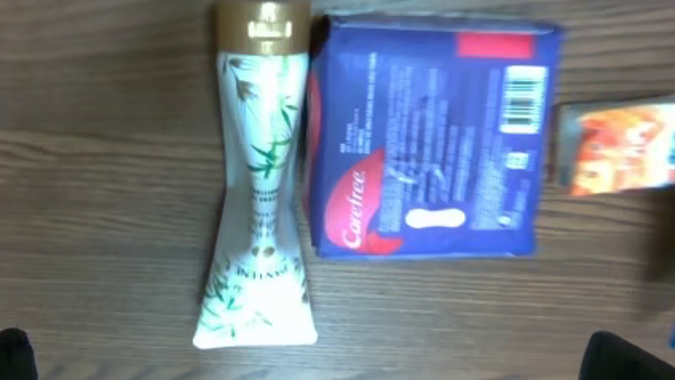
### Is it pixel (543,209) or pixel (516,63) that's closer to the camera?
Pixel (516,63)

### Is it pixel (559,96) or pixel (288,200) that's closer to the camera?
Pixel (288,200)

### Check: pixel (626,136) nearer than 6 inches to camera?
No

### Please report the distance between the lens and pixel (51,18). Use inches.
Approximately 10.7 inches

### I want to know how far pixel (513,160) is from the camera. Use inches.
Approximately 10.5 inches

### need distance pixel (543,209) to pixel (516,63)
Use inches.
Approximately 4.9 inches

